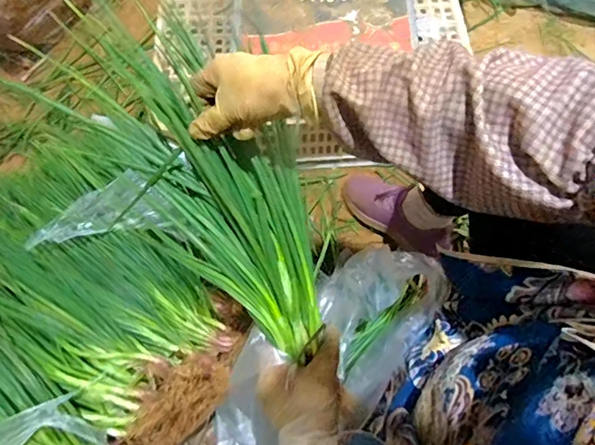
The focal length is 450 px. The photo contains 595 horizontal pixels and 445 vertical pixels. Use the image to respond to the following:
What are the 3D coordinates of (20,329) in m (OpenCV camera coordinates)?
(-0.321, 0.121, 0.547)

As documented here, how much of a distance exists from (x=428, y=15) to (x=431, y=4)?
3.8 centimetres

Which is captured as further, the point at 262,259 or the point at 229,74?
the point at 262,259

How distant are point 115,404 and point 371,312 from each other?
0.335m

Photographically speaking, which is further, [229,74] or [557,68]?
[229,74]

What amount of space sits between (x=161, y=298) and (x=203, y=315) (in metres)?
0.069

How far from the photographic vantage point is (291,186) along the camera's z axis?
0.446 metres

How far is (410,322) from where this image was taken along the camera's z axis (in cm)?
63.5

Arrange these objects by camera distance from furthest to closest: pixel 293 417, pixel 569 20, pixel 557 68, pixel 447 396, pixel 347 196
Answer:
pixel 569 20 > pixel 347 196 > pixel 447 396 > pixel 293 417 > pixel 557 68

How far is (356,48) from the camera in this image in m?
0.335

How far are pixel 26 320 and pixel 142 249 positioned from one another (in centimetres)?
17.7

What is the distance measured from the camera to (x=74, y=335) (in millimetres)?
564

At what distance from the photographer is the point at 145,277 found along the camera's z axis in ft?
2.186

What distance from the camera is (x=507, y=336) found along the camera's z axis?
1.493 ft

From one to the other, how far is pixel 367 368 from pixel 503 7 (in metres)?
0.926

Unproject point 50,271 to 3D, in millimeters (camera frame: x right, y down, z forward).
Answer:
(-326, 60, 612)

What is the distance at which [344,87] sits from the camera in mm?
310

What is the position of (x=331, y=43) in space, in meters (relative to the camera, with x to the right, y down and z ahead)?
(0.053, -0.283, 0.677)

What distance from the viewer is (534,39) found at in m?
1.004

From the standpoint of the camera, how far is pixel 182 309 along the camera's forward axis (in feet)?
2.237

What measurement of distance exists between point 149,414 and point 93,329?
0.124 meters

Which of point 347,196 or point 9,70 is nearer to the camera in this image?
point 347,196

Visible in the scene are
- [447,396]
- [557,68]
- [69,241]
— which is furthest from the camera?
[69,241]
